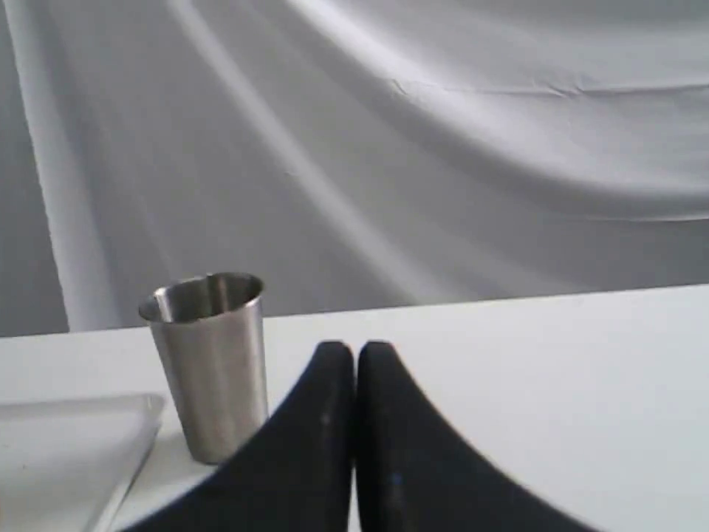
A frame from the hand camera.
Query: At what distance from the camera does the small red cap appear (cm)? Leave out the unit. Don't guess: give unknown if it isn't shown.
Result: unknown
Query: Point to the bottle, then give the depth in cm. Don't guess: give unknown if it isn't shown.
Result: unknown
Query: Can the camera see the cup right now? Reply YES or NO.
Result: YES
